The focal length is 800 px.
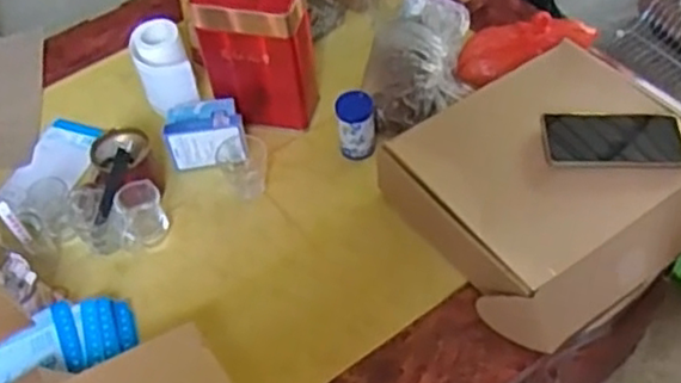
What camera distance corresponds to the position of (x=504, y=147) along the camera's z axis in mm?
936

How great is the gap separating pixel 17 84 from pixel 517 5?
768 millimetres

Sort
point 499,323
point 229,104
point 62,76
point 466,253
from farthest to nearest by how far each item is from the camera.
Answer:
point 62,76 > point 229,104 > point 466,253 > point 499,323

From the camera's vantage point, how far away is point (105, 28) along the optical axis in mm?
1278

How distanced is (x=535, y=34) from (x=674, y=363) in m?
0.608

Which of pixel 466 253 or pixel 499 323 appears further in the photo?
pixel 466 253

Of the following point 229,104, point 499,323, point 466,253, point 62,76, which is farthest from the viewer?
point 62,76

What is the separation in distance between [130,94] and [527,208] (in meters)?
0.621

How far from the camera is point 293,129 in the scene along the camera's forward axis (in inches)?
44.14

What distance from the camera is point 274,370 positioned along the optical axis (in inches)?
34.94

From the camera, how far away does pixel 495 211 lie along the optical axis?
0.897 meters

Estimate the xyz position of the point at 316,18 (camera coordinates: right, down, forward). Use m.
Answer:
(-0.038, -0.267, 1.228)

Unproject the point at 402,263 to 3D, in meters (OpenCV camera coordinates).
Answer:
(0.075, 0.087, 0.966)

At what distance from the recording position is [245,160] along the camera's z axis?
3.425 ft

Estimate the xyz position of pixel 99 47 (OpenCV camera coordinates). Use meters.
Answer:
(-0.378, -0.227, 1.256)

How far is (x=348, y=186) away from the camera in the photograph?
1.047m

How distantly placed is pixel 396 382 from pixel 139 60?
1.848 ft

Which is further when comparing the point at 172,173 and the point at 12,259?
the point at 172,173

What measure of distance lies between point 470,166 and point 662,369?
619mm

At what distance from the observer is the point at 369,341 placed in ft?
2.959

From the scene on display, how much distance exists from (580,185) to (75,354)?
0.591m

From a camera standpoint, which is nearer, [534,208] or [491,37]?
[534,208]

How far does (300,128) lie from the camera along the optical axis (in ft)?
3.660
